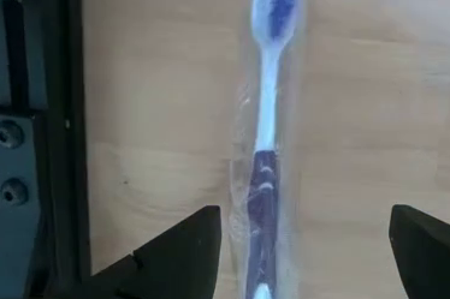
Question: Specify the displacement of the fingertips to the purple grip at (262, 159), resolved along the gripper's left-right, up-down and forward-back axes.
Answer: Left by 0.012 metres, then up by 0.003 metres, then forward by 0.039 metres.

